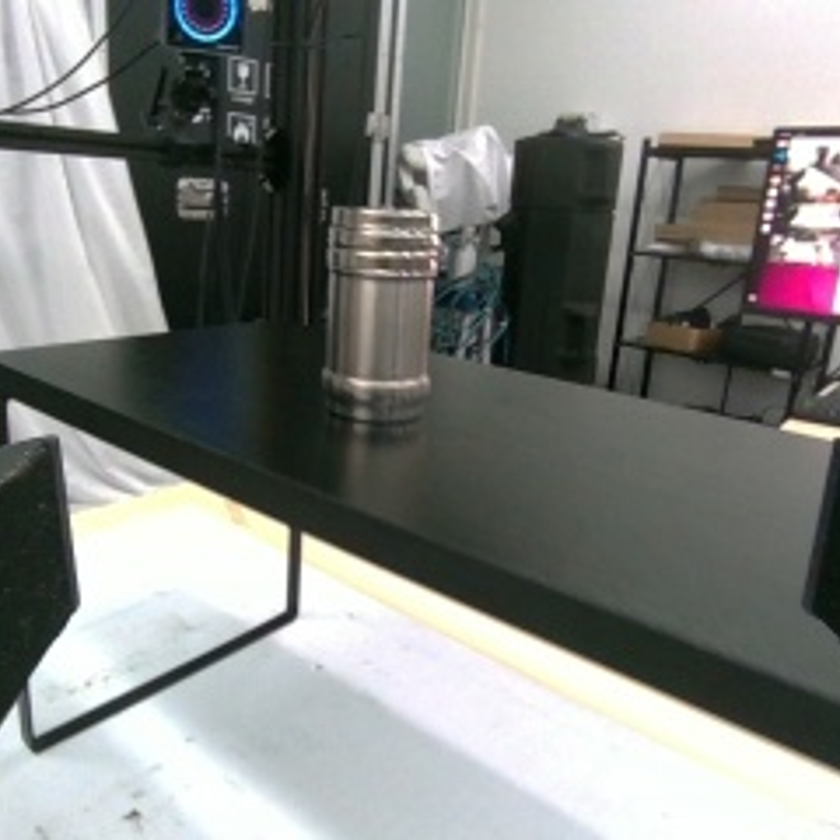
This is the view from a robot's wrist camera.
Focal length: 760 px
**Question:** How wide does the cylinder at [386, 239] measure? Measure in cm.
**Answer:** about 3.8 centimetres

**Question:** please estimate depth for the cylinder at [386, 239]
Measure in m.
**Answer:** about 0.272 metres

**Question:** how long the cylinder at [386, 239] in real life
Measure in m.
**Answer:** about 0.077 metres

